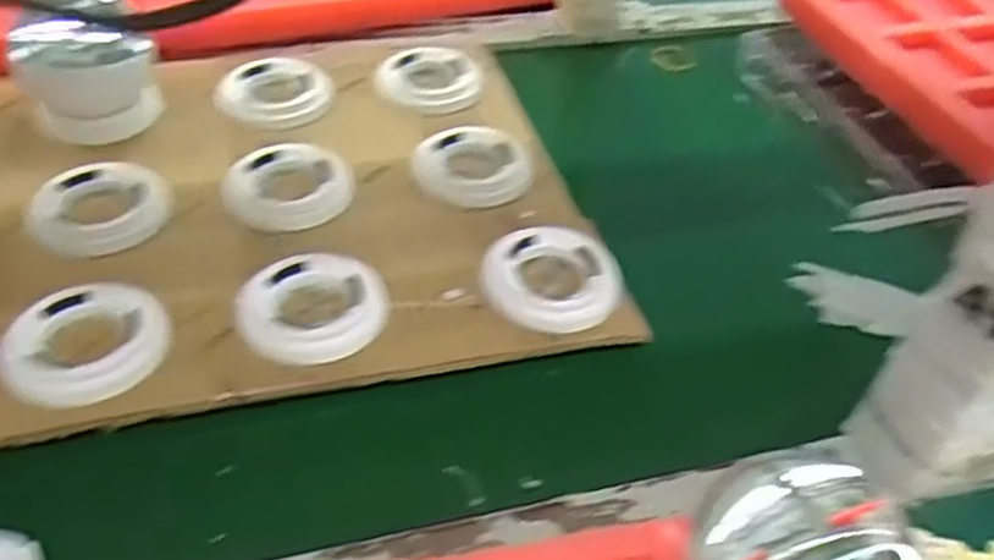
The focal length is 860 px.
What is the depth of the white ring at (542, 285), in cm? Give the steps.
Edges: (479, 280), (623, 280)
Real size ≈ 7.7 cm
Size in pixels = 623 − 479 = 144 px
Distance from the camera = focal length × real size ÷ size in pixels = 860 × 7.7 ÷ 144 = 46.0 cm
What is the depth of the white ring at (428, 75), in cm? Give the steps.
Edges: (374, 79), (483, 79)
Real size ≈ 7.5 cm
Size in pixels = 483 − 374 = 109 px
Distance from the camera = focal length × real size ÷ size in pixels = 860 × 7.5 ÷ 109 = 59.2 cm
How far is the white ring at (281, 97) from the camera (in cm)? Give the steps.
Edges: (214, 92), (334, 91)
Real size ≈ 8.0 cm
Size in pixels = √((334 − 214)² + (92 − 91)²) = 120 px
Distance from the camera = focal length × real size ÷ size in pixels = 860 × 8.0 ÷ 120 = 57.3 cm
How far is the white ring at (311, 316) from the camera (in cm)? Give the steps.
Edges: (234, 309), (389, 309)
Real size ≈ 7.8 cm
Size in pixels = 389 − 234 = 155 px
Distance from the camera = focal length × real size ÷ size in pixels = 860 × 7.8 ÷ 155 = 43.3 cm
